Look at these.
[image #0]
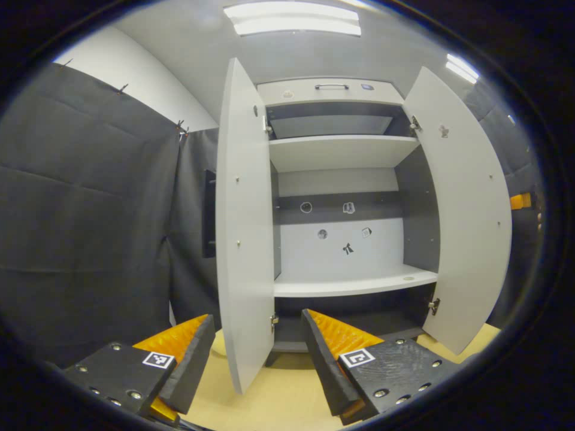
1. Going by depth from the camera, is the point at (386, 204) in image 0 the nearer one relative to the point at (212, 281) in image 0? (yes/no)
yes
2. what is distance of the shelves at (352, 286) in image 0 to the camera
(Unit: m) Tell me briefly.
It's roughly 0.480 m from the lens.
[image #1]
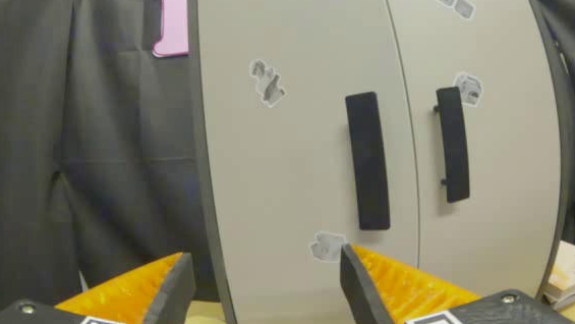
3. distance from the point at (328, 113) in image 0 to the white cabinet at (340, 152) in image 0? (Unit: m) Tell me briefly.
Best guess: 0.171 m.
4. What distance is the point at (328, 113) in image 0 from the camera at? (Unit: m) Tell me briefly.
0.580 m.
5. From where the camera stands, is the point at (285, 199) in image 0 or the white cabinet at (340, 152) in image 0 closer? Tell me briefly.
Looks like the white cabinet at (340, 152) in image 0.
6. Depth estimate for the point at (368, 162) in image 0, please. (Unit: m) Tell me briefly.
It's about 0.673 m away.
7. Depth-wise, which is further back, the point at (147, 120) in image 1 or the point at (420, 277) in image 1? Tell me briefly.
That would be the point at (147, 120) in image 1.
